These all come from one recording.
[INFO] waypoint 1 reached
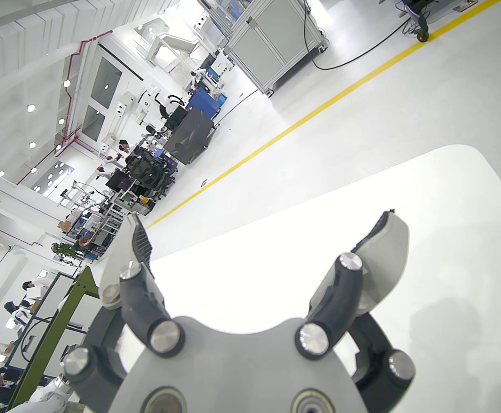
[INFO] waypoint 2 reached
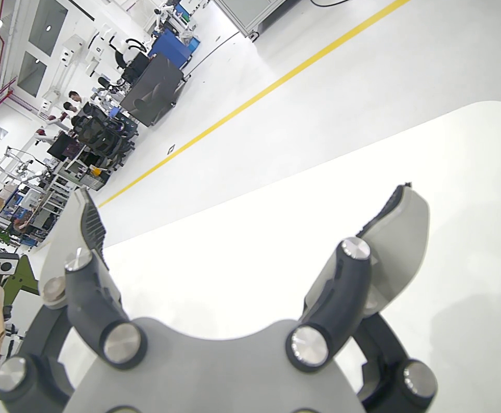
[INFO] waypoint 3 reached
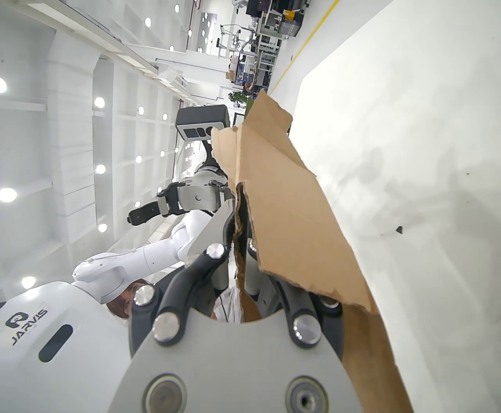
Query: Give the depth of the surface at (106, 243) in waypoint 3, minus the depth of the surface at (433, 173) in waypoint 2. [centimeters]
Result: 421
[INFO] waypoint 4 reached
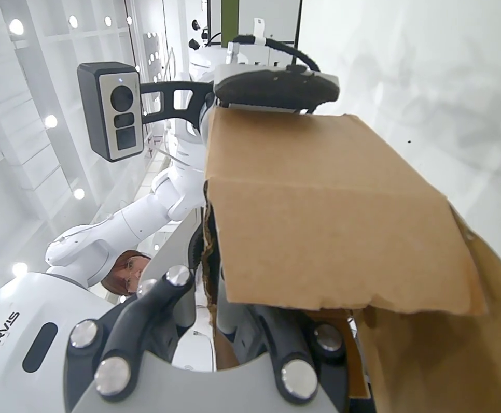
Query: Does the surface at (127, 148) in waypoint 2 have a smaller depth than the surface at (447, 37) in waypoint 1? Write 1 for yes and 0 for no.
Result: 0
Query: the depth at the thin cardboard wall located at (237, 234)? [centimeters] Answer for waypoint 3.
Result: 11
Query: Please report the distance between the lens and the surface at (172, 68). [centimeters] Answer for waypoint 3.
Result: 434
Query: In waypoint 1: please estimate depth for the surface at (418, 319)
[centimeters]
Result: 17
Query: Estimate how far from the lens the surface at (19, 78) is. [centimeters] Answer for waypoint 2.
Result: 460
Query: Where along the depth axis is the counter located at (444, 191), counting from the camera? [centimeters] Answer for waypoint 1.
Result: 20
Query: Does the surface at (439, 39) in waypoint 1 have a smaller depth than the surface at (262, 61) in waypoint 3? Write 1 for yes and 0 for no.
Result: 1
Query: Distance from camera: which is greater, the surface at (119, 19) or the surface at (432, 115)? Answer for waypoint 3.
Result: surface at (119, 19)
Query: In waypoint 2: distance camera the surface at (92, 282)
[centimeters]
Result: 7
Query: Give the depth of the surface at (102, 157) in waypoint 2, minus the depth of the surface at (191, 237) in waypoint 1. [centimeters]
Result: 85
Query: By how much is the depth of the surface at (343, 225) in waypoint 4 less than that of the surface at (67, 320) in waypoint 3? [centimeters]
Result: 24
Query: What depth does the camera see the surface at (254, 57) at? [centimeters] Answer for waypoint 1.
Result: 204
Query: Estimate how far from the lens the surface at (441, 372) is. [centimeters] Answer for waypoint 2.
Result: 18
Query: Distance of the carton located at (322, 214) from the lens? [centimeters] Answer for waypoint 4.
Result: 7
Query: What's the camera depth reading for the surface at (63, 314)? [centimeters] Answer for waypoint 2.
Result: 7
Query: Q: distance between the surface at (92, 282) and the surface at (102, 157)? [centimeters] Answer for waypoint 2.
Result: 346
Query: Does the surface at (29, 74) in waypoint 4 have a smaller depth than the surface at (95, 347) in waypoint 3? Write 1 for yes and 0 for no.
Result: 0
